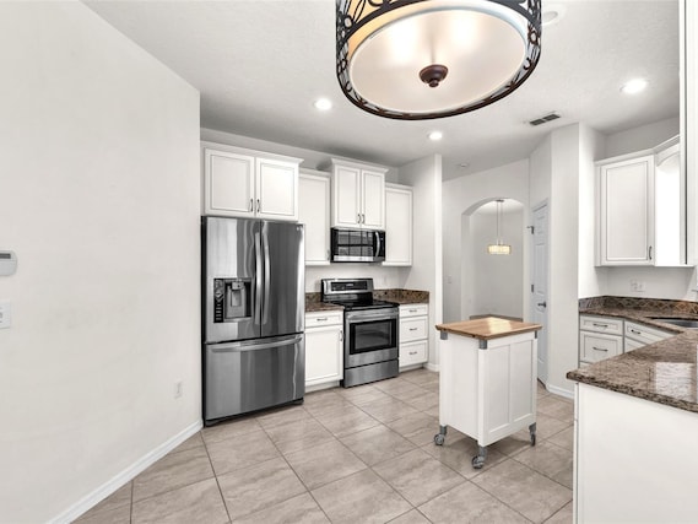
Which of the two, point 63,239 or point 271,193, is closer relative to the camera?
point 63,239

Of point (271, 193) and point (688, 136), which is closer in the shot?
point (688, 136)

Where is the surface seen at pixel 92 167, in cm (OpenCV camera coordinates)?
(-143, -53, 203)

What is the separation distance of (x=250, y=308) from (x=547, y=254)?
308cm

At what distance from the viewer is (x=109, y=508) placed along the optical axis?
199 centimetres

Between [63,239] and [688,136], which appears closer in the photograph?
[688,136]

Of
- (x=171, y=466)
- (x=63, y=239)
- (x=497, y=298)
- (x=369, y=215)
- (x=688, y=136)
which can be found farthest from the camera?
(x=497, y=298)

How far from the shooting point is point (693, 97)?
909mm

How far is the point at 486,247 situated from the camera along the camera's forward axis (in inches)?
375

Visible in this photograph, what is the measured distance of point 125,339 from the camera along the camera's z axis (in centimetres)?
223

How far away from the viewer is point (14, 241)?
1.67m

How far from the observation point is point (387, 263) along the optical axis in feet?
14.8

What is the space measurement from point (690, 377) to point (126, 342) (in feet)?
9.14

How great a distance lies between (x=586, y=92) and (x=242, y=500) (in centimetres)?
378

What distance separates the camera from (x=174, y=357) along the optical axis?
2626mm

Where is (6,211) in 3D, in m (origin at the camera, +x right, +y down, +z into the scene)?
(-1.53, -0.23, 1.64)

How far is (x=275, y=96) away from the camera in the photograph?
2945 mm

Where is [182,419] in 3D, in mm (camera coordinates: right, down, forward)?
(-1254, 1184, 2714)

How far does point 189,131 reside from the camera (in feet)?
9.11

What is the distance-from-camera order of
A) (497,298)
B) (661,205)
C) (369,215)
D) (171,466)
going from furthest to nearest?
(497,298)
(369,215)
(661,205)
(171,466)

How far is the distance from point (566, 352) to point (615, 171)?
6.09 ft

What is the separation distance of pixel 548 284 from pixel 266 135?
342 cm

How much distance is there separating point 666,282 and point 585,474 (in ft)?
10.1
